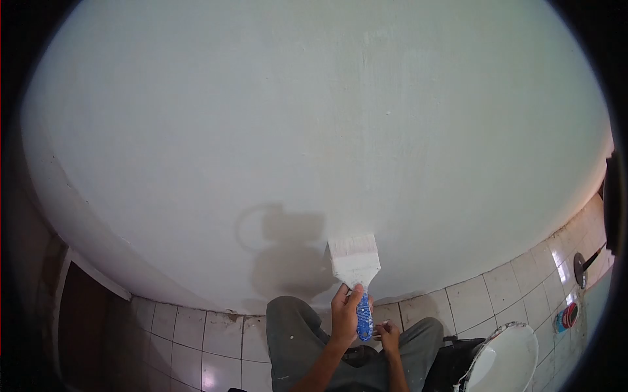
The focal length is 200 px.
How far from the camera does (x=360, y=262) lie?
38.1 centimetres

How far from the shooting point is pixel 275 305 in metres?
0.578

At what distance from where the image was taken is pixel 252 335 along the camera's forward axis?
3.111ft

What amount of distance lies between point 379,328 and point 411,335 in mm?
112

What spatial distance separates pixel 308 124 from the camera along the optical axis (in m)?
0.241

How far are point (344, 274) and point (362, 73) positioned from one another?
0.340 meters

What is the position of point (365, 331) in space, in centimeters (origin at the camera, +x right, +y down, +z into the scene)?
(9.1, 22.7, 29.7)

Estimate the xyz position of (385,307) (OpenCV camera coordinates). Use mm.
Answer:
(389, 566, 938)

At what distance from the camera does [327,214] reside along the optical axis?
377 mm

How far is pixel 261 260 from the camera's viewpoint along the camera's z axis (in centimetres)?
51.9

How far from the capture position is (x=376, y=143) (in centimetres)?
26.7

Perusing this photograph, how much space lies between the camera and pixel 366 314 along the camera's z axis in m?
0.318

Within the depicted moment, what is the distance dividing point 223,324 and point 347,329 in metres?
1.122

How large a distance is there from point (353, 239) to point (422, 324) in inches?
16.46

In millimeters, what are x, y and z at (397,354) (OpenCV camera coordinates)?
(229, 412, 398)

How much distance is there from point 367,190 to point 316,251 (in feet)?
0.732

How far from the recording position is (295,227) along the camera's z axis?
40.5 cm
